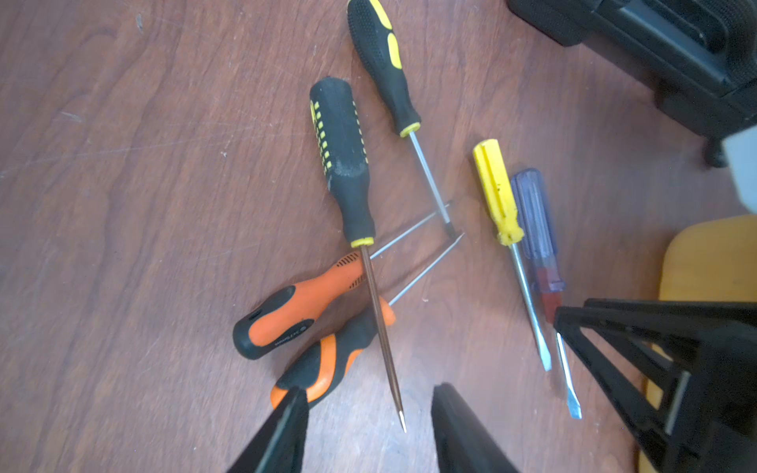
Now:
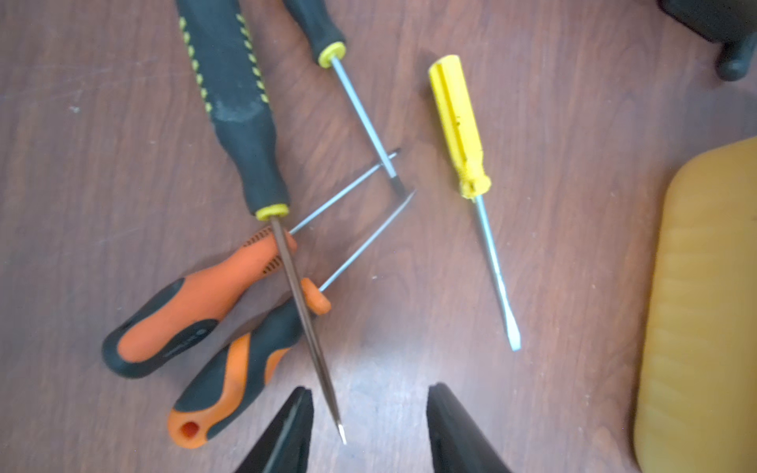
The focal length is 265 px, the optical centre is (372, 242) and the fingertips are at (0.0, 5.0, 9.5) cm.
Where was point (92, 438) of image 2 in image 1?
[200, 407]
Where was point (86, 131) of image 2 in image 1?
[229, 170]
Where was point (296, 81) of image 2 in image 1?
[379, 145]
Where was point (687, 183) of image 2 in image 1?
[683, 247]
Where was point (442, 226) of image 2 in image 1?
[481, 264]
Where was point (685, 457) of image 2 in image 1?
out of view
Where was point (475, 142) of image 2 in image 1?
[511, 203]
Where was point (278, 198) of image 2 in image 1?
[369, 233]
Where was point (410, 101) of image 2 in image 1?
[461, 165]
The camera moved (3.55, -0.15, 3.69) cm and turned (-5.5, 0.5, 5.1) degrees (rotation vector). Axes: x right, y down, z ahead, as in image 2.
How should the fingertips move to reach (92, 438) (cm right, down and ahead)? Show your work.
In image 1: (200, 407)
Lens distortion: small
With the camera's turn undone = (200, 407) rotated by (5.5, -0.5, -5.1) degrees = (220, 388)
Disparity in x = 220 - 92 = 128 px
Pixels from centre = 220 - 372 = -152 px
Depth = (focal length · move right - pixels from centre · move ahead) / disparity = (265 · 3.55 - (-152) · 3.69) / 128 = (940.75 - (-560.88)) / 128 = 1501.63 / 128 = 11.7 cm
Right of the camera ≈ -12.4 cm
Down from the camera ≈ 8.1 cm
Offset = (right, down, depth) - fingertips = (-12.4, 8.1, 11.7) - (0.0, 5.0, 9.5) = (-12.4, 3.1, 2.2) cm
Between the fingers? no
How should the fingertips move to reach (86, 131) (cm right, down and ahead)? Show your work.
In image 1: (229, 170)
Lens distortion: small
With the camera's turn undone = (229, 170) rotated by (5.5, -0.5, -5.1) degrees = (215, 155)
Disparity in x = 215 - 86 = 129 px
Pixels from centre = 215 - 372 = -157 px
Depth = (focal length · move right - pixels from centre · move ahead) / disparity = (265 · 3.55 - (-157) · 3.69) / 129 = (940.75 - (-579.33)) / 129 = 1520.08 / 129 = 11.8 cm
Right of the camera ≈ -12.8 cm
Down from the camera ≈ -4.7 cm
Offset = (right, down, depth) - fingertips = (-12.8, -4.7, 11.8) - (0.0, 5.0, 9.5) = (-12.8, -9.7, 2.3) cm
Between the fingers? no
